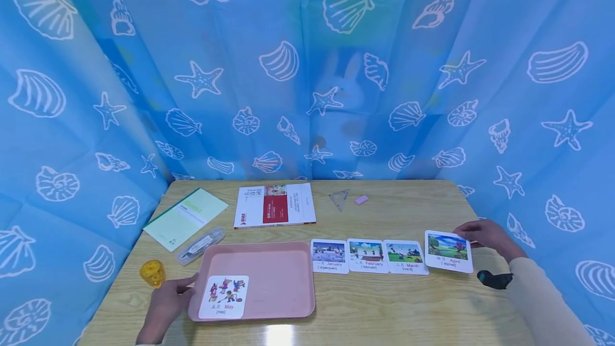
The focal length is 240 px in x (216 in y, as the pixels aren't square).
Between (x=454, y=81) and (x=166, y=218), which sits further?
(x=166, y=218)

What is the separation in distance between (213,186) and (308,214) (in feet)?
1.15

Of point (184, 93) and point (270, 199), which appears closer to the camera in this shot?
point (184, 93)

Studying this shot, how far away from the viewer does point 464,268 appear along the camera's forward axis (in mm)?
555

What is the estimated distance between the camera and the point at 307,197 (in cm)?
76.7

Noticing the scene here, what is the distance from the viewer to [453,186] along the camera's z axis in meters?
0.83

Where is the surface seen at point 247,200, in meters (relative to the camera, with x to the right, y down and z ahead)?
(-0.174, 0.093, 0.756)

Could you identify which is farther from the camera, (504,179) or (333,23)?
(504,179)

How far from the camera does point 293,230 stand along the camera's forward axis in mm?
688

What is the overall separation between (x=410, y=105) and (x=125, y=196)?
2.642ft

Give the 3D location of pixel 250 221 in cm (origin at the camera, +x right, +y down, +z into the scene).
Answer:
(-15.1, 15.4, 69.8)

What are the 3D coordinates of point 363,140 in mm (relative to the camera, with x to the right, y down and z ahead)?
(182, -111, 707)

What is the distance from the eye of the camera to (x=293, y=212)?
0.72m

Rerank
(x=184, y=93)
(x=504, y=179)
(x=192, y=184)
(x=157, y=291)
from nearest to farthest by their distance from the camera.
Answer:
(x=157, y=291), (x=184, y=93), (x=504, y=179), (x=192, y=184)

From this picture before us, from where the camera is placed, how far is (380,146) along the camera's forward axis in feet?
2.38

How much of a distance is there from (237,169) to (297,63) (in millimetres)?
418

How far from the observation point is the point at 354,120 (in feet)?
2.15

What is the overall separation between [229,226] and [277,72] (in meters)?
0.48

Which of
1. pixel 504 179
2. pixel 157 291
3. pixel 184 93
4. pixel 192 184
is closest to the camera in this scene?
pixel 157 291

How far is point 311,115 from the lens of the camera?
643 millimetres

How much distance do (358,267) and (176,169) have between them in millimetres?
679

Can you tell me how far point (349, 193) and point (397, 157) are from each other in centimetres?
19.9

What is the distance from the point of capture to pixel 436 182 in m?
0.86
